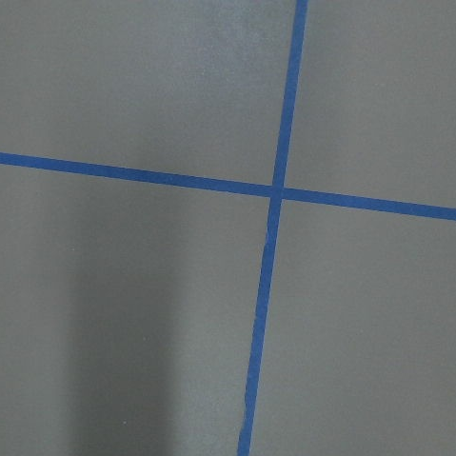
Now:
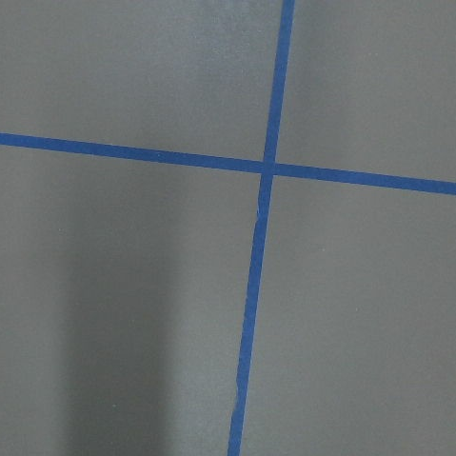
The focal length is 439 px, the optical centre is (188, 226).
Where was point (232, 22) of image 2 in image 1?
[244, 52]
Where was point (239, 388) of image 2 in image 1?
[247, 407]
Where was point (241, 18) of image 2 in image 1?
[252, 48]
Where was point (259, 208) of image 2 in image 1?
[268, 231]
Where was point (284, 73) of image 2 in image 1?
[293, 101]
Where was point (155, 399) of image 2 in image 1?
[165, 416]
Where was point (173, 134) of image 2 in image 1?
[185, 159]
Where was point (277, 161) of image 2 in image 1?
[286, 186]
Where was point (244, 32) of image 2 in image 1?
[254, 62]
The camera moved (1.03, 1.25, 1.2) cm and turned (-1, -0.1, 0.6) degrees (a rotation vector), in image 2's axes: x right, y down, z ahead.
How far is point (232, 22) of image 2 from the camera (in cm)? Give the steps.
Same point in image 1: (244, 52)
Lens distortion: small
Corrected for the turn = (244, 52) rotated by (1, 0.1, -0.6) degrees = (243, 42)
Parallax in y = 42 - 22 = 20 px
Pixels from centre = 42 - 226 = -184 px
Depth = (focal length * move down - pixels from centre * move ahead) / parallax = (439 * 1.25 - (-184) * 1.2) / 20 = (548.75 - (-220.8)) / 20 = 769.55 / 20 = 38.5 cm
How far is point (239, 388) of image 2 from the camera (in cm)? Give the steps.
Same point in image 1: (247, 407)
Lens distortion: small
Corrected for the turn = (247, 407) rotated by (1, 0.1, -0.6) degrees = (249, 398)
Parallax in x = 249 - 239 = 10 px
Pixels from centre = 249 - 188 = 61 px
Depth = (focal length * move right - pixels from centre * move ahead) / parallax = (439 * 1.03 - 61 * 1.2) / 10 = (452.17 - 73.2) / 10 = 378.97 / 10 = 37.9 cm
